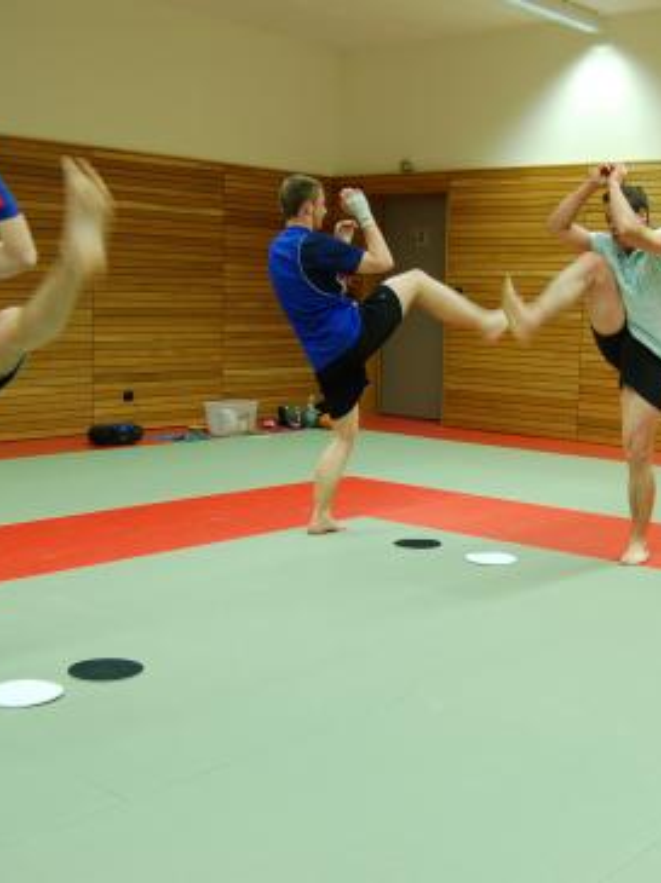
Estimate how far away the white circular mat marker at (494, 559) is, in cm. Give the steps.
Edge pixels: (465, 558), (517, 558)
Actual span across the line of sight ≈ 21.6 cm
Apparent span = 517 - 465 = 52 px
Focal length ≈ 1060 px
Distance = focal length · actual span / apparent span = 1060 · 21.6 / 52 = 440.3 cm
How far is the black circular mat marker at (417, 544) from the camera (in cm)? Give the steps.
Edge pixels: (393, 544), (441, 544)
Actual span across the line of sight ≈ 21.0 cm
Apparent span = 441 - 393 = 48 px
Distance = focal length · actual span / apparent span = 1060 · 21.0 / 48 = 463.8 cm
